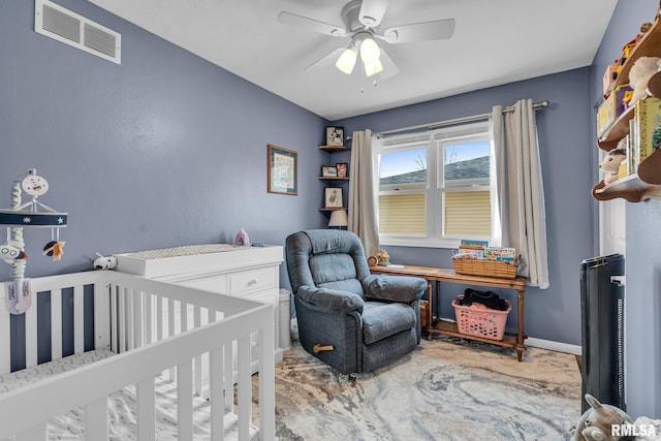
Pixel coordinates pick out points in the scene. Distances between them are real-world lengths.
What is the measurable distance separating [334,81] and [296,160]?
94 cm

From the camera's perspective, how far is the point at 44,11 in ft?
5.41

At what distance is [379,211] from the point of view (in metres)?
3.71

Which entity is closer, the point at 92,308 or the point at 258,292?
the point at 92,308

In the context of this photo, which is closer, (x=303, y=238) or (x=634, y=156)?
(x=634, y=156)

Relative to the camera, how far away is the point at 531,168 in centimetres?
266

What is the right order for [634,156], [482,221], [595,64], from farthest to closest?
[482,221] > [595,64] > [634,156]

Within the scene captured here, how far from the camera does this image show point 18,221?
1.33 m

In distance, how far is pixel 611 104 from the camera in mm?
1281

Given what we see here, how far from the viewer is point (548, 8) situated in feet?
6.17

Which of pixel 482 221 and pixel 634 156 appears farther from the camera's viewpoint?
pixel 482 221

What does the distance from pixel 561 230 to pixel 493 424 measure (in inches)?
71.2

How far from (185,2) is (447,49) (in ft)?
5.93

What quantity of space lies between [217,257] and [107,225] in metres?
0.68

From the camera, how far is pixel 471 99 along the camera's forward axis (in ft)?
10.1

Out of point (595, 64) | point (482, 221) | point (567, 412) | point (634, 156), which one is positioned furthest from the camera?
point (482, 221)

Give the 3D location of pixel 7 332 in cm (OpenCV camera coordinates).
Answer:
(-154, 53, 148)

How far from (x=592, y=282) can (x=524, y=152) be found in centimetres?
163

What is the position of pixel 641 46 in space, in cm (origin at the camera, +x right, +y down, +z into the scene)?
(103, -57, 102)

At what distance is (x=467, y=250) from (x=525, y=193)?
0.69 meters

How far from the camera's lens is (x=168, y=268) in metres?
1.77

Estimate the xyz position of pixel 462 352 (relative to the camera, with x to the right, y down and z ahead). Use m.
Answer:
(1.13, 1.14, 2.65)

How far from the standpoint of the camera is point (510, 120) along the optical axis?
9.21ft
